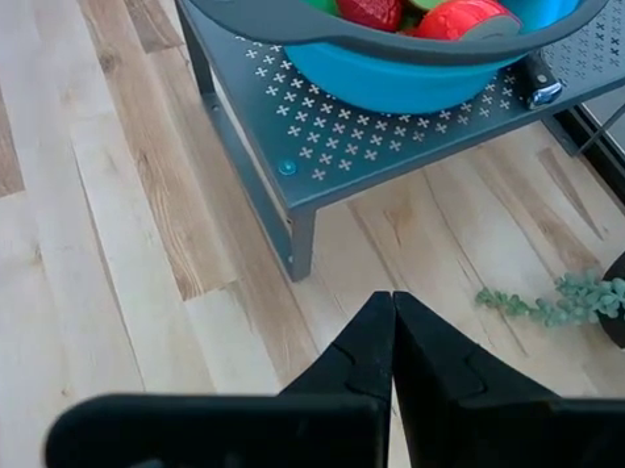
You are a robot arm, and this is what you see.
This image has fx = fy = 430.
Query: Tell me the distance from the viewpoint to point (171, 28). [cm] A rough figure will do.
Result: Approximately 47 cm
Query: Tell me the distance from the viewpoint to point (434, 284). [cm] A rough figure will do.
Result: Approximately 35 cm
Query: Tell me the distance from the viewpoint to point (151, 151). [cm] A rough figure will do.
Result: Approximately 40 cm
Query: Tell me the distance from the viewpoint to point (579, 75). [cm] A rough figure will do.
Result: Approximately 27 cm
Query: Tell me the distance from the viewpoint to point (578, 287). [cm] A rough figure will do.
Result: Approximately 30 cm
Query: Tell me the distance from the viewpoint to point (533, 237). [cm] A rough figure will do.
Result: Approximately 37 cm
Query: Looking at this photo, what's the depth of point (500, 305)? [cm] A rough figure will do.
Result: Approximately 34 cm
